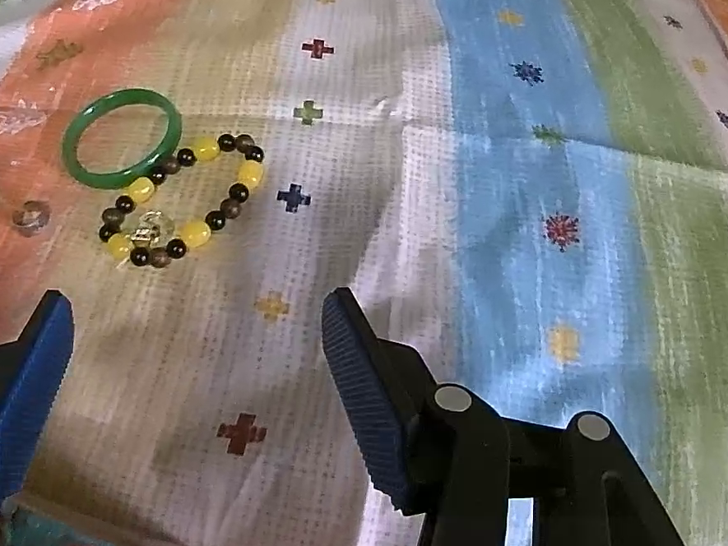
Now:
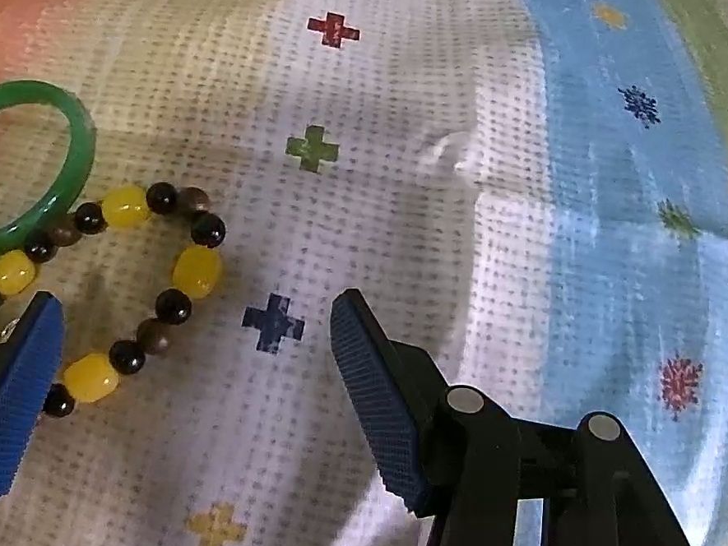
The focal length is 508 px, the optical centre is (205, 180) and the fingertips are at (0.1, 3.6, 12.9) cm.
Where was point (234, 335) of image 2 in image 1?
[273, 204]
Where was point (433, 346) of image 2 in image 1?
[383, 204]
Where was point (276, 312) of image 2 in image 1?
[294, 192]
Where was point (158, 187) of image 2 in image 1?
[224, 136]
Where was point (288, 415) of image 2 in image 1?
[306, 242]
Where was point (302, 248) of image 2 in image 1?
[306, 161]
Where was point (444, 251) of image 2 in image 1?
[385, 157]
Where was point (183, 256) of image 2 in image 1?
[242, 168]
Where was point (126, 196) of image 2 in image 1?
[205, 144]
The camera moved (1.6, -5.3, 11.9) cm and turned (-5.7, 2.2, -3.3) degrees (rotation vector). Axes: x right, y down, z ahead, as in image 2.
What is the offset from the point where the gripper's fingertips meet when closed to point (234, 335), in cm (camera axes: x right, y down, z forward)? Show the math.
In image 1: (273, 204)
Lens distortion: small
With the camera's turn undone = (273, 204) rotated by (5.7, -2.2, 3.3) degrees = (253, 157)
Shift in y = 157 − 335 = -178 px
Pixels from centre = 157 − 180 = -23 px
Depth = (focal length × move down − pixels from centre × move ahead) ÷ shift = (508 × (-5.3) − (-23) × 11.9) ÷ (-178) = (-2692.4 − (-273.7)) ÷ (-178) = -2418.7 ÷ (-178) = 13.6 cm
Right of the camera ≈ 0.8 cm
Down from the camera ≈ 4.3 cm
Offset = (right, down, depth) − fingertips = (0.8, 4.3, 13.6) − (0.1, 3.6, 12.9) = (0.7, 0.7, 0.7) cm
Between the fingers? yes
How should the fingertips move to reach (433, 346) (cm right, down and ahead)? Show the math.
In image 1: (383, 204)
Lens distortion: too large to triangulate
Depth by eye ≈ 12.3 cm
Right of the camera ≈ 6.2 cm
Down from the camera ≈ 4.5 cm
Offset = (right, down, depth) − fingertips = (6.2, 4.5, 12.3) − (0.1, 3.6, 12.9) = (6.1, 0.9, -0.6) cm
Between the fingers? no
